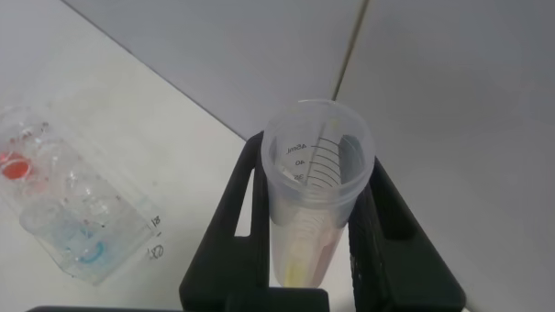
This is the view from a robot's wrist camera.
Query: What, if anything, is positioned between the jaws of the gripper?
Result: A clear graduated tube
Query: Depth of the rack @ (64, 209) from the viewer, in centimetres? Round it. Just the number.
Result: 38
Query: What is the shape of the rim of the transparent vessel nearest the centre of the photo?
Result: Round
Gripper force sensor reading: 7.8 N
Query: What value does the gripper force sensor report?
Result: 7.8 N
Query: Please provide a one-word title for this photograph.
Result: Laboratory
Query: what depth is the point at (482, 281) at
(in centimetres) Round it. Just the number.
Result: 30
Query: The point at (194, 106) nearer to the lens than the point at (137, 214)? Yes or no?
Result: No
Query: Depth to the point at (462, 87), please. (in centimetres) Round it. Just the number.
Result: 19
